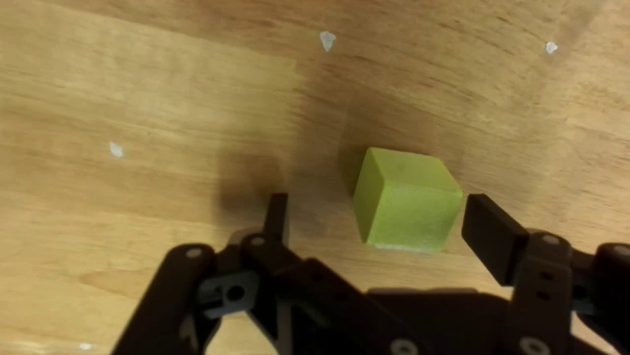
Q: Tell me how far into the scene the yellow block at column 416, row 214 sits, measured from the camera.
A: 13.9 centimetres
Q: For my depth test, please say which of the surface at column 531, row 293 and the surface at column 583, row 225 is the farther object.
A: the surface at column 583, row 225
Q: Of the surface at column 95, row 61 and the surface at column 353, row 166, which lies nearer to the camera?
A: the surface at column 95, row 61
